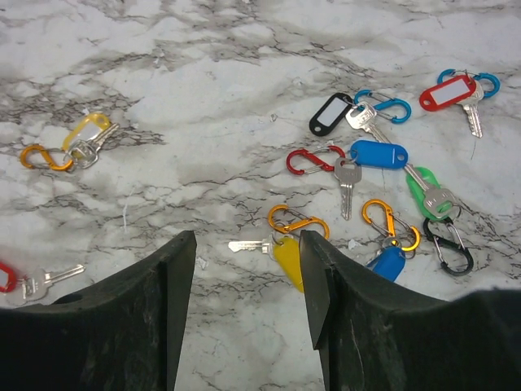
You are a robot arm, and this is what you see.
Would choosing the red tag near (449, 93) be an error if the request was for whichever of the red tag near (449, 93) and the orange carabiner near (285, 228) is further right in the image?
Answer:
no
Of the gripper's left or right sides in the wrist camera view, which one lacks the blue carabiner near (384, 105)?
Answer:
left
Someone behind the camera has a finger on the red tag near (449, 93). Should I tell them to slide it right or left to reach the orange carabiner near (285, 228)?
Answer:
left
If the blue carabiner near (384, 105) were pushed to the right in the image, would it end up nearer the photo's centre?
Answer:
no
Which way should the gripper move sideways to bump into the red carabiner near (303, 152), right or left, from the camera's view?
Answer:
right
